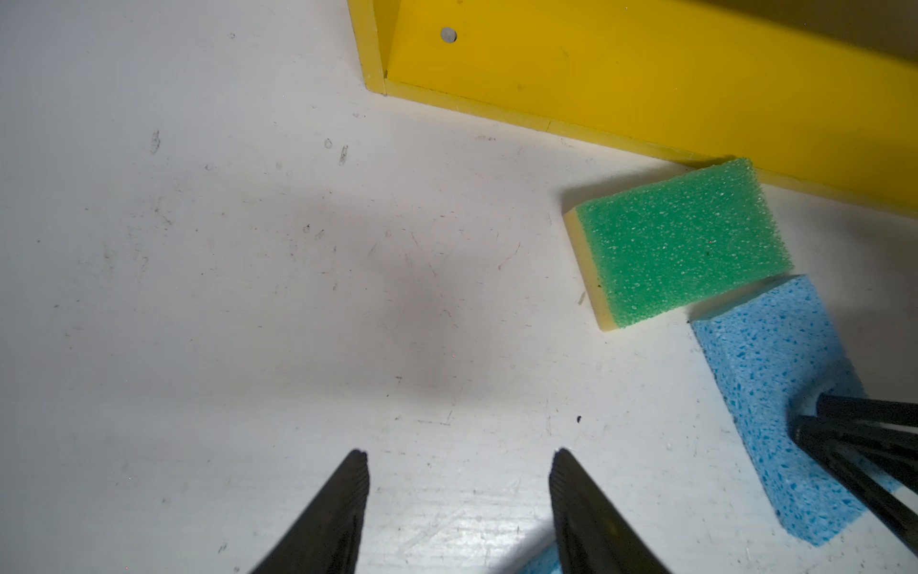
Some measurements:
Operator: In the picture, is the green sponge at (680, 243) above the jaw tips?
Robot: Yes.
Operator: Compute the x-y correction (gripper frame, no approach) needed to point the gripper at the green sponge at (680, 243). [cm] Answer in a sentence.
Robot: To center the green sponge at (680, 243) on the tool axis, the gripper moves 12.7 cm to the right and 2.4 cm up.
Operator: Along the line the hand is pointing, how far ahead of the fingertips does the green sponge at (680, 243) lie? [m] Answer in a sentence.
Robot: Along the gripper's pointing direction, the green sponge at (680, 243) lies ahead of the fingertips by 0.107 m.
